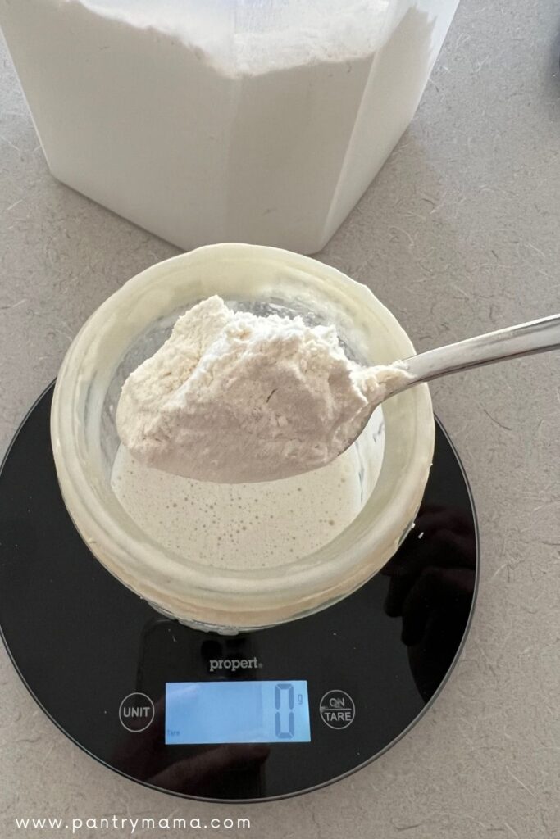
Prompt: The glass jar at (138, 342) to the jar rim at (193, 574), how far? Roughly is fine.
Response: 84 millimetres

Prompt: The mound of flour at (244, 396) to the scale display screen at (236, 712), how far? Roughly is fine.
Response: 117 millimetres

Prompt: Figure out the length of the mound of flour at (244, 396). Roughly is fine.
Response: 82 millimetres

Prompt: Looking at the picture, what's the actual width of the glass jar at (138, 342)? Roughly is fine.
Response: 115 millimetres

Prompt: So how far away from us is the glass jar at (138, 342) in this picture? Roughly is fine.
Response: 371 millimetres

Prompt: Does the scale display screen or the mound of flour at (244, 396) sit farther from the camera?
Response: the scale display screen

